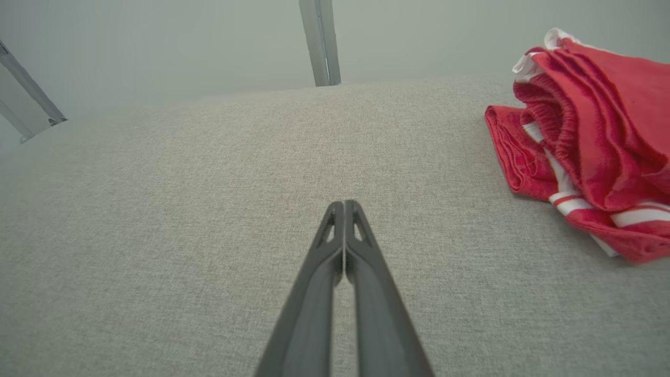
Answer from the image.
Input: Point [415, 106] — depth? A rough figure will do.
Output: 29 centimetres
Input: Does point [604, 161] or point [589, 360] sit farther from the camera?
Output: point [604, 161]
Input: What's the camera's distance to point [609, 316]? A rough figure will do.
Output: 13 centimetres
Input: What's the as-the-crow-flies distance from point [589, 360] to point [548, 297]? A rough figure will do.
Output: 3 centimetres
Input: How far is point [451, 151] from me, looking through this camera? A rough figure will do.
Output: 23 centimetres
